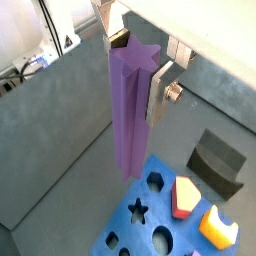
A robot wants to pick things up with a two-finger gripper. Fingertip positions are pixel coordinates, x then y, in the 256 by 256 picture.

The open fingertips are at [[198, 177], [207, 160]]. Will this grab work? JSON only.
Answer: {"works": true}

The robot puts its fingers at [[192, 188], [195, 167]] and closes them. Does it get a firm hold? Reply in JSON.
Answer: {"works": false, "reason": "misses"}

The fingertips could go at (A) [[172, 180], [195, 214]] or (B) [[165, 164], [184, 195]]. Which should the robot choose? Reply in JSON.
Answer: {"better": "A", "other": "finger_hits_object"}

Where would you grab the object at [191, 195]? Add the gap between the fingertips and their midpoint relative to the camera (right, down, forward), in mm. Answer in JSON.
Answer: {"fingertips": [[167, 183], [197, 215]], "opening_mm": 76, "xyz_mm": [124, 114, 341]}

